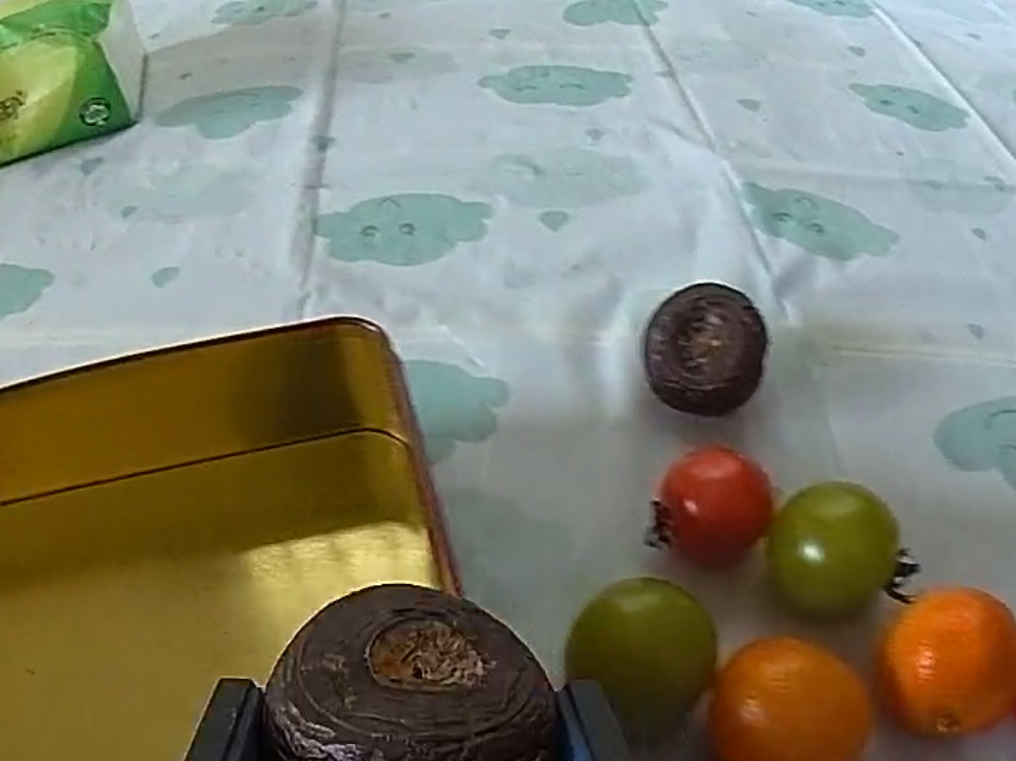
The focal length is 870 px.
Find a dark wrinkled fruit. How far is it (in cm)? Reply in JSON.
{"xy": [413, 719], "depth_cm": 10.7}
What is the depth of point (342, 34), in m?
0.434
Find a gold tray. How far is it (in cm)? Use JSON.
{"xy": [19, 591], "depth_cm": 24.0}
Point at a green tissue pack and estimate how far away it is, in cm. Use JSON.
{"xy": [34, 72], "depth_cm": 35.9}
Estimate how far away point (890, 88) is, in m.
0.380
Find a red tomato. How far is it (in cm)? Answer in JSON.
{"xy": [712, 508], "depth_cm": 21.4}
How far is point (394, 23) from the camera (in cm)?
43.9
